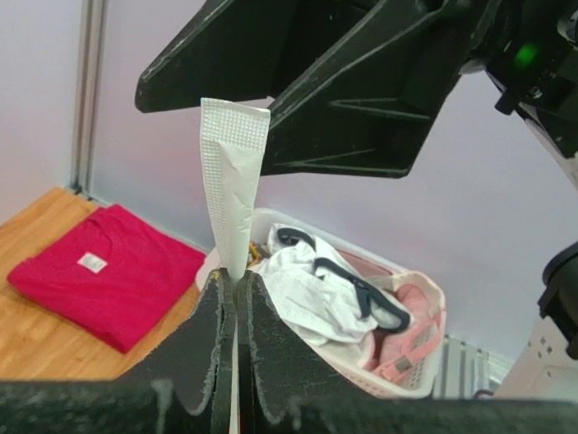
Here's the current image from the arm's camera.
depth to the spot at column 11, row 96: 0.734 m.
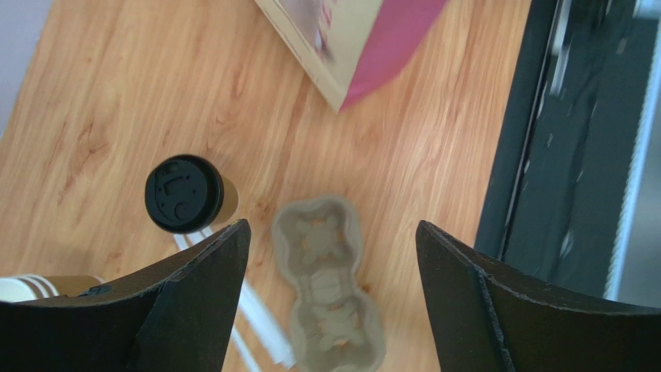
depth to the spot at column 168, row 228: 0.360 m.
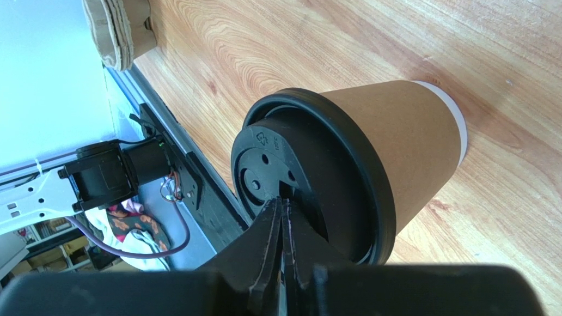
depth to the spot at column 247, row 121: 0.162 m.
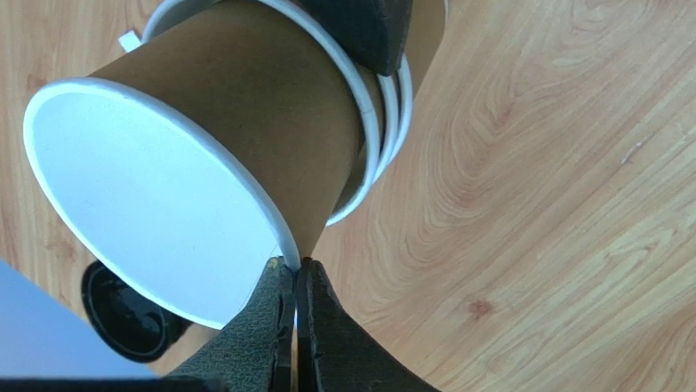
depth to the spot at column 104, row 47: 0.364 m.
